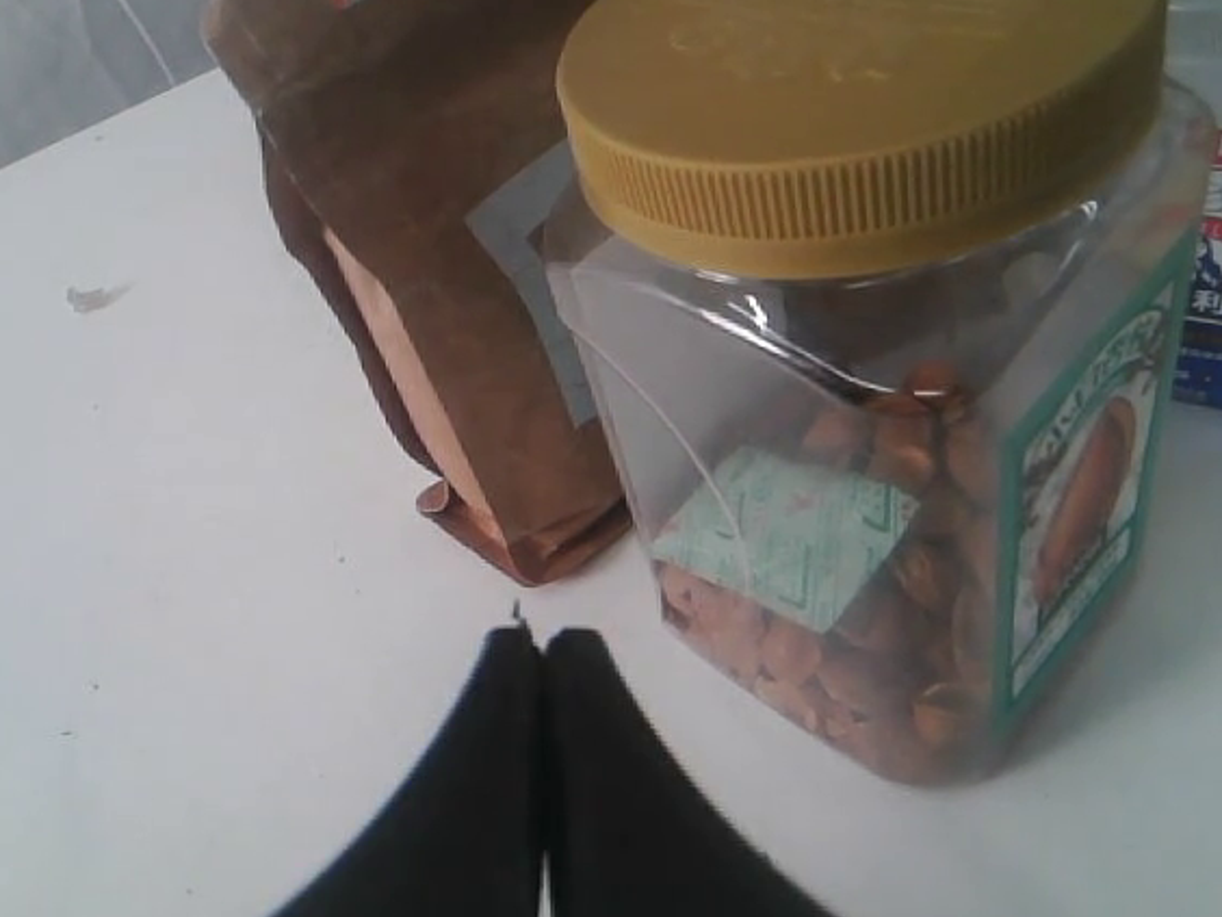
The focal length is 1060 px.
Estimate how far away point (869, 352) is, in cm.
15.9
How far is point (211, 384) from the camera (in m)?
0.421
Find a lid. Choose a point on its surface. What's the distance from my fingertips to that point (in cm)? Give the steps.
Where the fingertips would meet: at (546, 704), depth ≈ 12.0 cm
Lid: at (785, 111), depth ≈ 14.4 cm
Forward = object depth - fingertip depth = 14.4 - 12.0 = 2.4 cm
Right of the fingertips ≈ 3.2 cm
Down from the fingertips ≈ -7.3 cm
Straight-line distance = √(forward² + right² + down²) = √(2.4² + 3.2² + (-7.3)²) = 8.3 cm
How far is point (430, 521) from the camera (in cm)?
33.3
